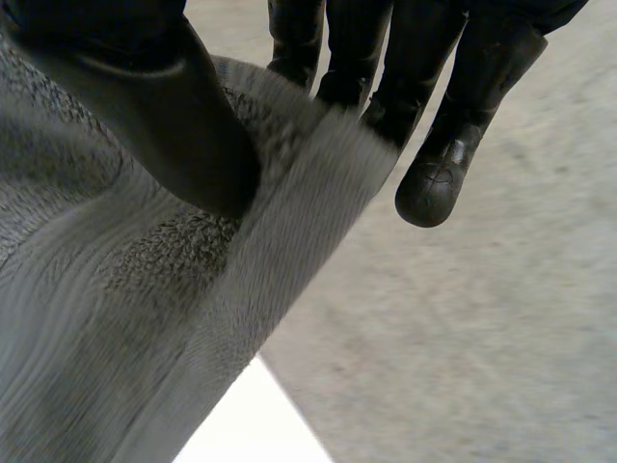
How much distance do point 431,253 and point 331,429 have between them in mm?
358

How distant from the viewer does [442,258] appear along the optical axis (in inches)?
24.95

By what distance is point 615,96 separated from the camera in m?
0.58

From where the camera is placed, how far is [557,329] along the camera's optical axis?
58.7 cm

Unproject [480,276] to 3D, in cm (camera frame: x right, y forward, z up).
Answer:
(28.7, 61.8, -7.8)

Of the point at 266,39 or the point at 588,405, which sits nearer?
the point at 588,405

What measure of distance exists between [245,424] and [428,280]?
0.37 m

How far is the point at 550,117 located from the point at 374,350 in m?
0.48

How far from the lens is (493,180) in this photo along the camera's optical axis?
2.028ft

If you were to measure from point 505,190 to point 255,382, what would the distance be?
20.63 inches

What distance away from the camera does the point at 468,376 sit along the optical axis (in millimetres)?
617

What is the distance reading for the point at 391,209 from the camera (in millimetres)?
657

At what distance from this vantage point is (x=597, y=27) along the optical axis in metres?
0.59

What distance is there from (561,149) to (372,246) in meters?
0.33

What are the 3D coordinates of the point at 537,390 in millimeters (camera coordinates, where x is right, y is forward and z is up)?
(365, 591, -254)

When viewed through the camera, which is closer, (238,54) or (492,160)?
(492,160)

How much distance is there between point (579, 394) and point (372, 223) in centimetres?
41.1

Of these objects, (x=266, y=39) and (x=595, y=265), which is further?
(x=266, y=39)

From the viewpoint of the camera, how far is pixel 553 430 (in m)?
0.58

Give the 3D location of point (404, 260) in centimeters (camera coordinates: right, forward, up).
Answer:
(16.9, 64.9, -5.6)

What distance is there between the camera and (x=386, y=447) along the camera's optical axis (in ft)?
2.12
